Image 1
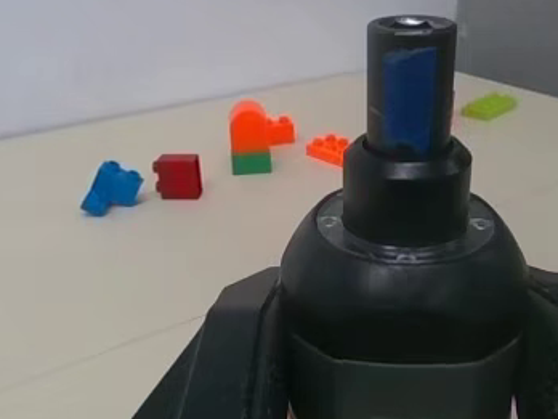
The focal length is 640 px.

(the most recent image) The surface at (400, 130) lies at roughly 7.3 cm from the camera.
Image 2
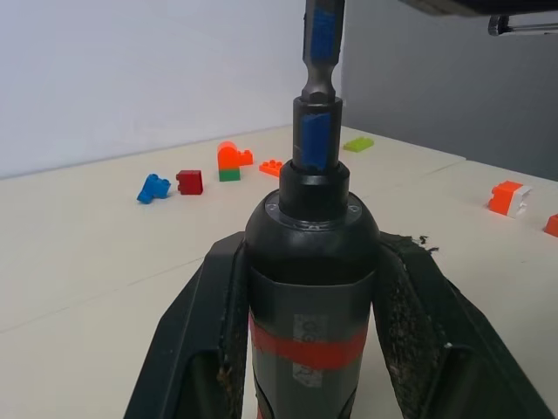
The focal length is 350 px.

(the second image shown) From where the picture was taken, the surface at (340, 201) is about 7.9 cm away.
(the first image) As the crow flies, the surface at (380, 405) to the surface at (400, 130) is 3.3 cm.
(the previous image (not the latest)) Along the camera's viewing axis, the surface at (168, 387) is 6.9 cm out.
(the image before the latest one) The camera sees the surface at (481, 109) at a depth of 63.2 cm.
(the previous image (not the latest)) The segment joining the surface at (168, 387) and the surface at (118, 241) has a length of 35.9 cm.
